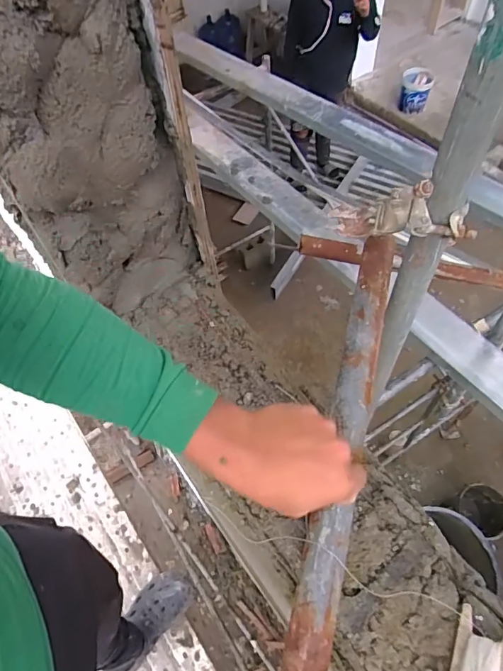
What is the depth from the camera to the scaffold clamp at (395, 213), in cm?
58.9
